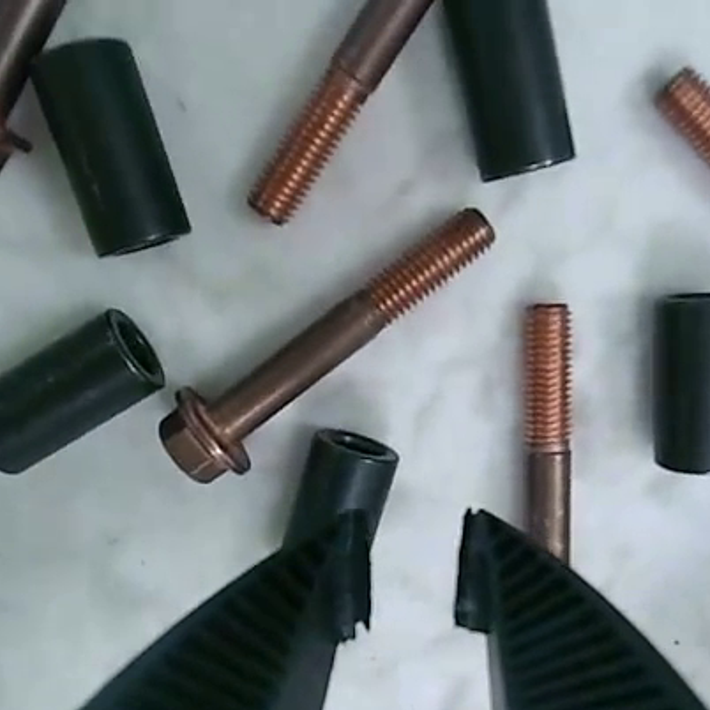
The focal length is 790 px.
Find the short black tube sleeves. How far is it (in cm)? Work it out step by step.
Position in the image: (62, 391)
Opposite edges: (36, 354), (84, 434)
Span in pixels = √((84 - 36)² + (434 - 354)²) = 93 px
Actual span ≈ 1.7 cm
Depth = focal length · actual span / span in pixels = 790 · 1.7 / 93 = 14.4 cm
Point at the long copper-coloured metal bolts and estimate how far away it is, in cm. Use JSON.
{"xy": [334, 338], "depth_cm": 15.0}
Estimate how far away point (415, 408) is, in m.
0.164
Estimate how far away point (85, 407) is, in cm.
14.5
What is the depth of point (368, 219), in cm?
15.5
